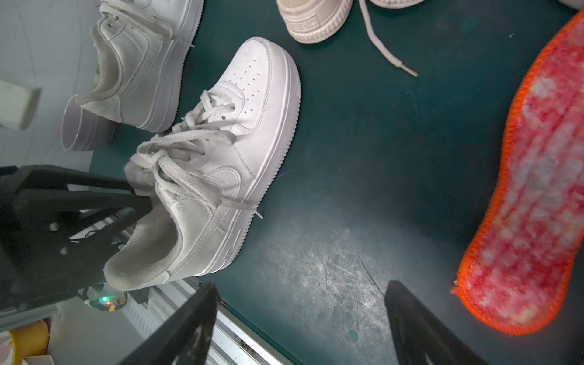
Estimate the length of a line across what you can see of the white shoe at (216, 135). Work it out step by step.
Real size ≈ 25.2 cm
Edges: (150, 285), (260, 38)
Size in pixels = sqrt((260 - 150)^2 + (285 - 38)^2) = 270 px
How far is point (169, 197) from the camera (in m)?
0.178
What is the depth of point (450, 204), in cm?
17.3
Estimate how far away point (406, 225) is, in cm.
18.7
